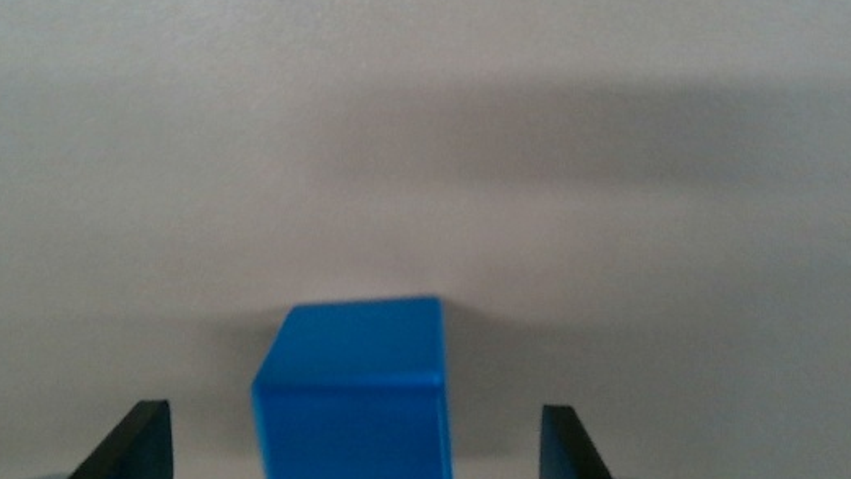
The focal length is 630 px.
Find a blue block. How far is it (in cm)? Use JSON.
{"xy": [356, 420], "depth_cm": 16.0}
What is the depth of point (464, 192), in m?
0.191
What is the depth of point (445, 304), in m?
0.201
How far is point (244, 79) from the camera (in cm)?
18.5
